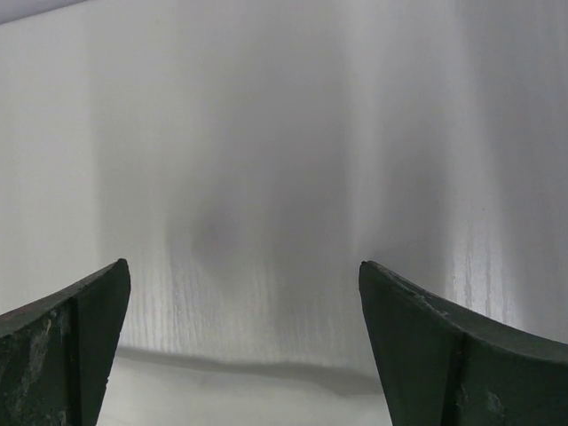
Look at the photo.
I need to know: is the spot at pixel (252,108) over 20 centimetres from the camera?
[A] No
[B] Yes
[A]
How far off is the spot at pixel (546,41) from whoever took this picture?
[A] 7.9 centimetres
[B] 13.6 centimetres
[B]
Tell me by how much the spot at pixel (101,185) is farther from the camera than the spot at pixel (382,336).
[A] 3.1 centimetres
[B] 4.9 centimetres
[B]
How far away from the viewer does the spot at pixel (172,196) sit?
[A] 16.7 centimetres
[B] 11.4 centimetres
[A]
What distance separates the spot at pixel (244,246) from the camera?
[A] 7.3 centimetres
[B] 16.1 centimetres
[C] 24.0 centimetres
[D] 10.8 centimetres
[B]
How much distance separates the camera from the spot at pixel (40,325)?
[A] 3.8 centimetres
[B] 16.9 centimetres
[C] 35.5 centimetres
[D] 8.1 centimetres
[D]
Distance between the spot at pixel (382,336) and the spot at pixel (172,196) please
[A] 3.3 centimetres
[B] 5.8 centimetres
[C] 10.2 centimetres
[C]
